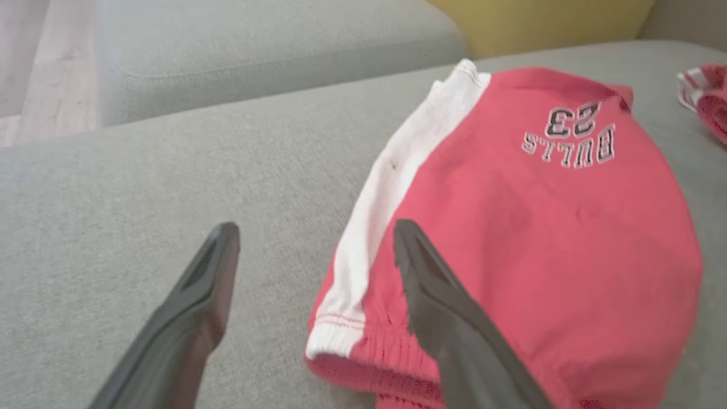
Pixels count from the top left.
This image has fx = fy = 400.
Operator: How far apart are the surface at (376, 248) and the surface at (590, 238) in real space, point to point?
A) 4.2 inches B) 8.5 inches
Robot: A)
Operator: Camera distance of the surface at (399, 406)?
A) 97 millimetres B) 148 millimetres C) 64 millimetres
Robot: B)
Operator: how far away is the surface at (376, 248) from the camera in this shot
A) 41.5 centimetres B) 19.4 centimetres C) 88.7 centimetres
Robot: B)
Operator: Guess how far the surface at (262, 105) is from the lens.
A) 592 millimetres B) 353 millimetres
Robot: B)
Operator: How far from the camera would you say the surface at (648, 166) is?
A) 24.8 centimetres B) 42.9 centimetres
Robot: A)
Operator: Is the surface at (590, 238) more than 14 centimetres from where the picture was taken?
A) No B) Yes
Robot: B)
